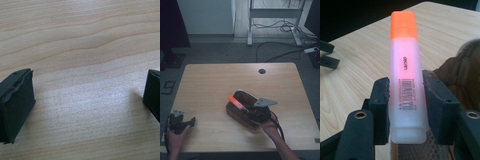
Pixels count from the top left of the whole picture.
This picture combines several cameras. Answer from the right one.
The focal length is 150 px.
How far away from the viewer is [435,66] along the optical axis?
1.032ft

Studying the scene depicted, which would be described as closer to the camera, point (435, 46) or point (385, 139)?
point (385, 139)

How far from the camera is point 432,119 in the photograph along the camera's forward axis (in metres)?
0.08

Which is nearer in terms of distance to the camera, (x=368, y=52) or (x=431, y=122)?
(x=431, y=122)

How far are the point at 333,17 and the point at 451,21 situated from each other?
0.38 meters

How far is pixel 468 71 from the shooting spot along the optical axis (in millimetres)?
216

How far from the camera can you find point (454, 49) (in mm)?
350

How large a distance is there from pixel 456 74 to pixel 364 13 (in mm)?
458

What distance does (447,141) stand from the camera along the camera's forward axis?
0.256ft

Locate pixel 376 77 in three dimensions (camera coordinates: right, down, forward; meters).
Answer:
(-0.047, -0.005, 0.311)

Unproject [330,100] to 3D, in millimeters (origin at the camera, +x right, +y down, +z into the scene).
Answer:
(-129, 38, 280)

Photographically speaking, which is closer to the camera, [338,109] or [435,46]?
[338,109]

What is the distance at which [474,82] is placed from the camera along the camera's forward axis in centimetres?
21.0

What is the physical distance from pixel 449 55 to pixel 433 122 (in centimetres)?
27.9

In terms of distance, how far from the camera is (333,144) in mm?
63

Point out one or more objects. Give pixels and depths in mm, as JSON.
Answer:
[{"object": "orange highlighter", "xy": [405, 67], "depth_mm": 96}]

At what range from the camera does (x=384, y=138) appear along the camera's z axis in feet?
0.26

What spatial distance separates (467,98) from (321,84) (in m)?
0.28
